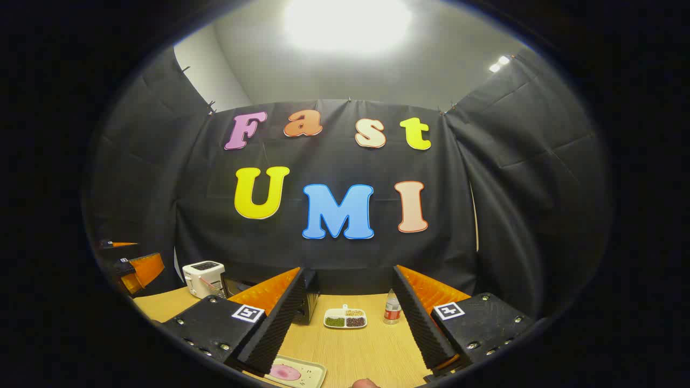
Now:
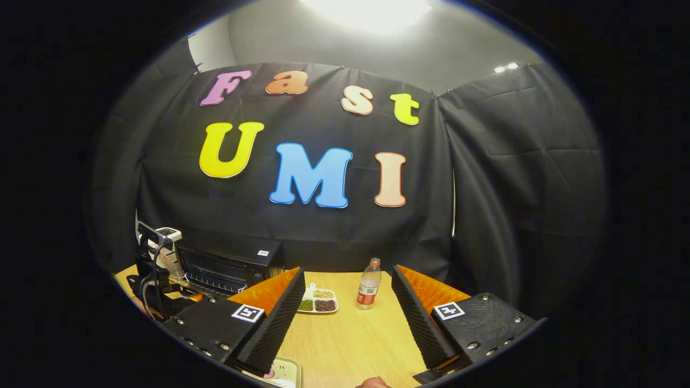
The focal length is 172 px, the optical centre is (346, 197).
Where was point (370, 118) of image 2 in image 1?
[384, 149]
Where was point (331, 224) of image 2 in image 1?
[361, 253]
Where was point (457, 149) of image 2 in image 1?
[471, 165]
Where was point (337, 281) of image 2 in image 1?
[367, 301]
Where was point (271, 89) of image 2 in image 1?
[289, 131]
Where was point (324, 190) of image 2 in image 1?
[351, 224]
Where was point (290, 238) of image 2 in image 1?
[324, 267]
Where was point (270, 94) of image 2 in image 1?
[289, 136]
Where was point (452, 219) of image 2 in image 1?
[474, 235]
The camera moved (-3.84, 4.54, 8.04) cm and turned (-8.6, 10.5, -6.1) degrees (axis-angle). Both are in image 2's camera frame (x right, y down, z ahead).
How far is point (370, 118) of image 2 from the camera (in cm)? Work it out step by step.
In image 1: (384, 149)
Lens distortion: too large to triangulate
Depth by eye ≈ 77.8 cm
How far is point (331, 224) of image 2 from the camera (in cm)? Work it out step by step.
In image 1: (361, 253)
Lens distortion: too large to triangulate
Depth by eye ≈ 71.7 cm
